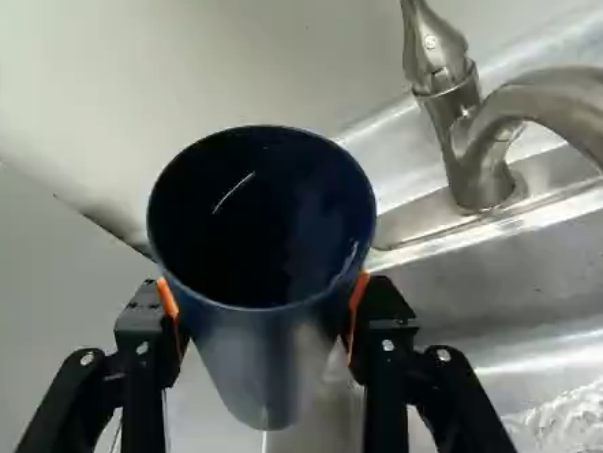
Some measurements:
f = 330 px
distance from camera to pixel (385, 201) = 17.6 inches
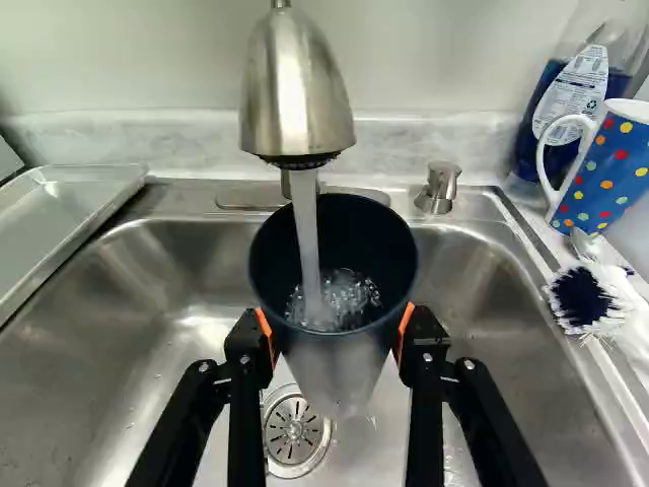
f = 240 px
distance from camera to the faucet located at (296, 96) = 3.7 inches
